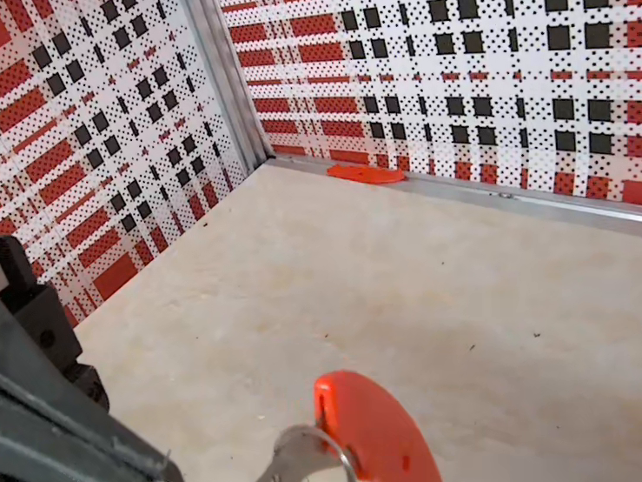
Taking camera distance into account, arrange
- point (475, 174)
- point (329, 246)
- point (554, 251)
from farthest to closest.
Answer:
1. point (475, 174)
2. point (329, 246)
3. point (554, 251)

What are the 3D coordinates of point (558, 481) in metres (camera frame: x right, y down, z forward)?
(0.150, 0.150, 0.419)

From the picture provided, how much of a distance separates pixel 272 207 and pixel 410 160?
0.589ft

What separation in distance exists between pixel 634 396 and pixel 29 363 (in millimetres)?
441

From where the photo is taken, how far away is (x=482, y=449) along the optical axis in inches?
17.62

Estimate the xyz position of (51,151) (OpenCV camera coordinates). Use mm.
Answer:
(-347, -109, 709)

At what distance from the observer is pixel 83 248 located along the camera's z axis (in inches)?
30.23

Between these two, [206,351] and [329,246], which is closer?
[206,351]

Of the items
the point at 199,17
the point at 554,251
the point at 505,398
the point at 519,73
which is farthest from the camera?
the point at 199,17

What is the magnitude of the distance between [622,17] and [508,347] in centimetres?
26.8

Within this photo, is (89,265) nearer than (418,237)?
No

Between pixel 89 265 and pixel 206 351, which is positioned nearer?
pixel 206 351

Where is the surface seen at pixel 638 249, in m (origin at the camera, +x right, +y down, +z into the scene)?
(0.254, 0.011, 0.565)

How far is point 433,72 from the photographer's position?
696 mm

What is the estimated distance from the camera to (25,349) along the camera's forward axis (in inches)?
4.84

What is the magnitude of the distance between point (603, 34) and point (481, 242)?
0.187 metres

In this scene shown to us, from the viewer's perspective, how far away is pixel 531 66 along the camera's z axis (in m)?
0.632

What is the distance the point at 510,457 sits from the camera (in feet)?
1.439

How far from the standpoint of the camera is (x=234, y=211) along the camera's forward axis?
807mm

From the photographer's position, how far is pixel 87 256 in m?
0.775

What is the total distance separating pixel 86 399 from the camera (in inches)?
4.60

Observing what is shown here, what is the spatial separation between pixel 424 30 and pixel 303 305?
297mm

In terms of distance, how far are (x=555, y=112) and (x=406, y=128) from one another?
17.0cm
